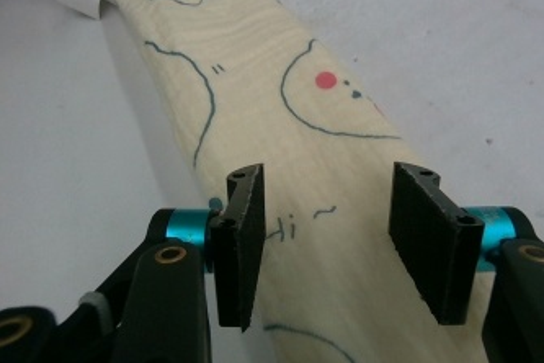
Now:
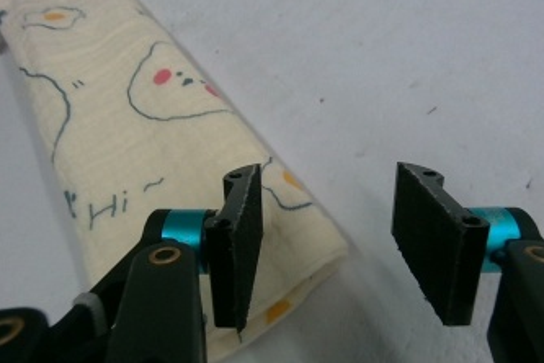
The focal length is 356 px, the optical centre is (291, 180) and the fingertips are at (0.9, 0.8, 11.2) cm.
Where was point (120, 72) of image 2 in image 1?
[268, 63]
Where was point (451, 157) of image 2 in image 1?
out of view
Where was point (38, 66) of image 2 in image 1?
[173, 42]
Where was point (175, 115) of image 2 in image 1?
[346, 131]
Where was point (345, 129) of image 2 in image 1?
[521, 181]
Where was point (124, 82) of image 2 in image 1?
[275, 76]
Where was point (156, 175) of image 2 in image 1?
[326, 203]
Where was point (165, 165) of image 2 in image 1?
[338, 193]
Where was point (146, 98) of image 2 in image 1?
[306, 102]
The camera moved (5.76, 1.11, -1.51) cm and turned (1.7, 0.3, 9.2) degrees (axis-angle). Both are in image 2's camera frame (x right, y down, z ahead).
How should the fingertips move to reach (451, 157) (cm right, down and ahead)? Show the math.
Match in image 1: out of view, so can't triangulate
Depth ≈ 12.4 cm
Right of the camera = (x − centre x) × depth ÷ focal length = (451 − 291) × 12.4 ÷ 356 = 5.6 cm
Down from the camera = (y − centre y) × depth ÷ focal length = (157 − 180) × 12.4 ÷ 356 = -0.8 cm
Offset = (right, down, depth) − fingertips = (5.6, -0.8, 12.4) − (0.9, 0.8, 11.2) = (4.7, -1.6, 1.2) cm
Between the fingers? no
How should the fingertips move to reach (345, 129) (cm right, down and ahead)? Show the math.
Match in image 1: (521, 181)
Lens distortion: small
Corrected for the turn = (521, 181) rotated by (-1.7, -0.3, -9.2) degrees = (516, 155)
Disparity in x = 516 − 345 = 171 px
Pixels from centre = 516 − 291 = 225 px
Depth = (focal length × move right − pixels from centre × move ahead) ÷ disparity = (356 × 5.76 − 225 × (-1.51)) ÷ 171 = (2050.56 − (-339.75)) ÷ 171 = 2390.31 ÷ 171 = 14.0 cm
Right of the camera = (x − centre x) × depth ÷ focal length = (345 − 291) × 14.0 ÷ 356 = 2.1 cm
Down from the camera = (y − centre y) × depth ÷ focal length = (129 − 180) × 14.0 ÷ 356 = -2.0 cm
Offset = (right, down, depth) − fingertips = (2.1, -2.0, 14.0) − (0.9, 0.8, 11.2) = (1.2, -2.8, 2.8) cm
Between the fingers? no
